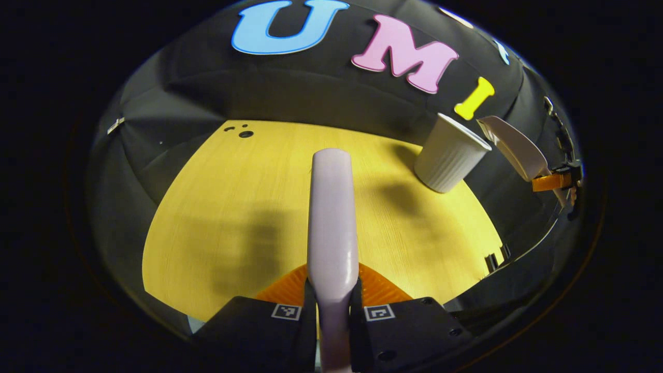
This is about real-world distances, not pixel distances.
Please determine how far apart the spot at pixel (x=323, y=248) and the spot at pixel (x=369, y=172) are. 42.1cm
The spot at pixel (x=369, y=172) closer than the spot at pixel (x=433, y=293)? no
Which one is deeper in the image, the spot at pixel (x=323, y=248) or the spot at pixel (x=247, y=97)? the spot at pixel (x=247, y=97)
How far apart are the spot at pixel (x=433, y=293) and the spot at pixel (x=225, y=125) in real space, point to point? 94.6cm
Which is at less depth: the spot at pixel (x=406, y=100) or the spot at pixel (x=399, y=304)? the spot at pixel (x=399, y=304)
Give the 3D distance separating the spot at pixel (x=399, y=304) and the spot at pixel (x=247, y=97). 74.0cm
